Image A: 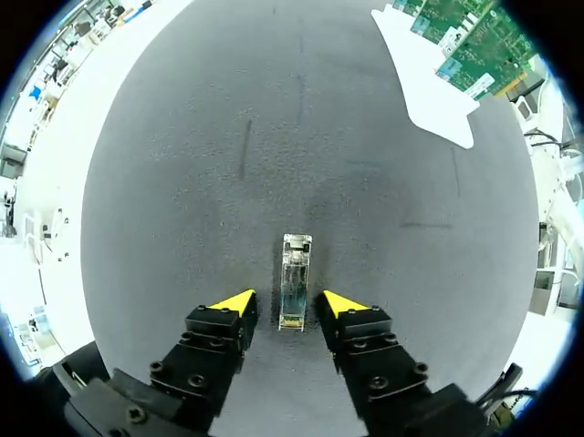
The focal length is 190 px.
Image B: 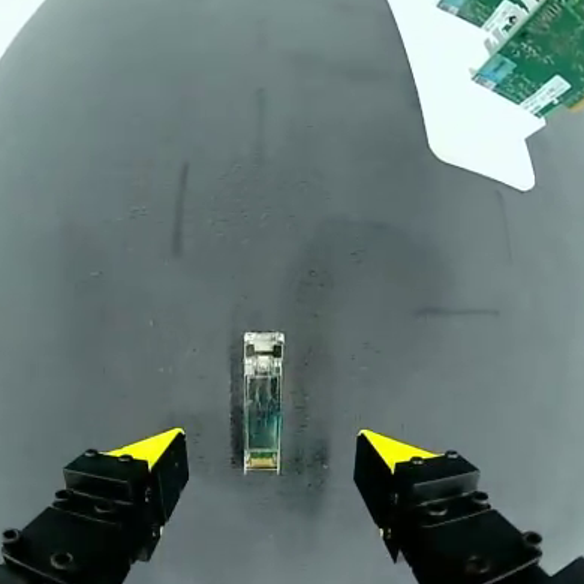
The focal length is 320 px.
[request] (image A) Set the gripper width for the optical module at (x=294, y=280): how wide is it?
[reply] 1.5 centimetres
